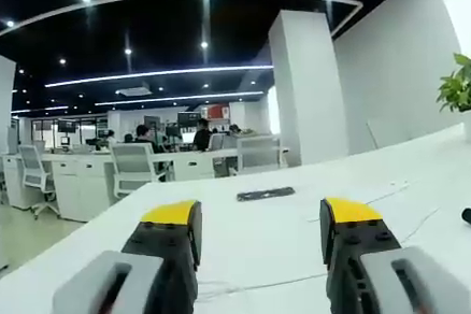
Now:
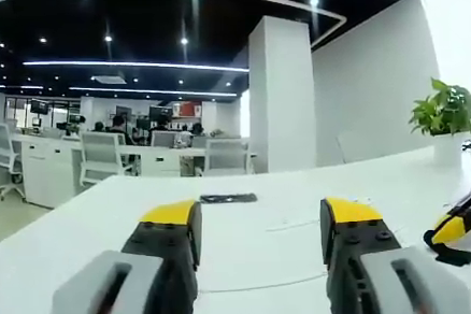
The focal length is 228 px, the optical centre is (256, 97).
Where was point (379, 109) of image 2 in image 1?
[405, 91]
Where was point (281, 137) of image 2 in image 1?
[311, 129]
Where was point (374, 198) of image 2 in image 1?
[409, 181]
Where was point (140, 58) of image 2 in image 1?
[162, 67]
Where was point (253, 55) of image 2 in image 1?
[274, 51]
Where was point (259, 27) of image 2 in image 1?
[277, 22]
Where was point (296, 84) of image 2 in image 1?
[321, 74]
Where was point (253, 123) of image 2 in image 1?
[282, 118]
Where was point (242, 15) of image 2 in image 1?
[259, 12]
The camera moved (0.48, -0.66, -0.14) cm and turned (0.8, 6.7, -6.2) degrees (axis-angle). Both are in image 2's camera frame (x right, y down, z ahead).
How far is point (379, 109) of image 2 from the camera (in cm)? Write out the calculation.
Match in image 1: (405, 91)
Lens distortion: too large to triangulate
Depth by eye ≈ 268.6 cm
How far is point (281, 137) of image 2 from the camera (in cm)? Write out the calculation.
Match in image 1: (311, 129)
Lens distortion: small
Without the rotation = (311, 129) rotated by (-0.8, -6.7, 6.2) degrees = (280, 136)
Disparity in x = 280 - 281 = -1 px, too small to triangulate
Depth by eye ≈ 272.9 cm
